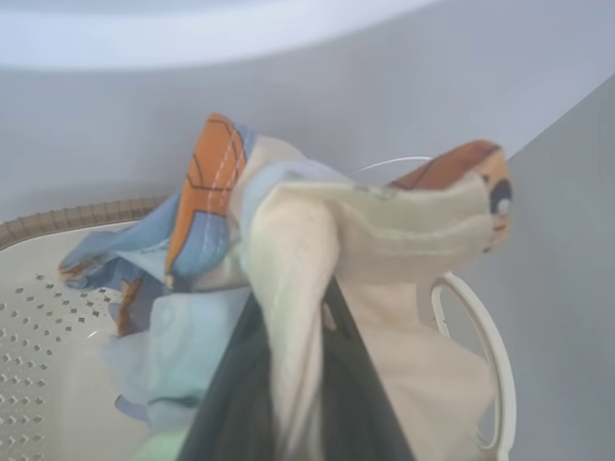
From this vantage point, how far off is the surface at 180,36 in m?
Approx. 0.173 metres.
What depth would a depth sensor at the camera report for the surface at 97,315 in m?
Approx. 0.303 metres.
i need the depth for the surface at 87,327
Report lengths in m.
Approx. 0.300 metres.
